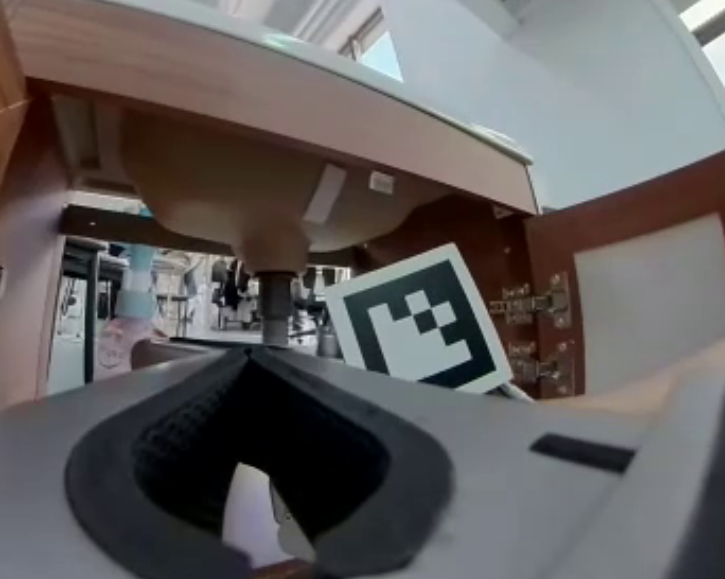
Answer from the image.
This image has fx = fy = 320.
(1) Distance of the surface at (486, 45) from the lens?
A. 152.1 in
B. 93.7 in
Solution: B.
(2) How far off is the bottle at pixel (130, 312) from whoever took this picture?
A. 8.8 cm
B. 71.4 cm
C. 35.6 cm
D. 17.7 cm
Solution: D.
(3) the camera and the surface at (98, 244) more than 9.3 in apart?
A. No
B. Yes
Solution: B.
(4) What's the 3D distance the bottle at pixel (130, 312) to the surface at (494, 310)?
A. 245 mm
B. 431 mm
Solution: B.
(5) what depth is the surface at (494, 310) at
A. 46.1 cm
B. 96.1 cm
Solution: A.
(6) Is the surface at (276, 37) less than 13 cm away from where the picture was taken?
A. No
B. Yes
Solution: A.
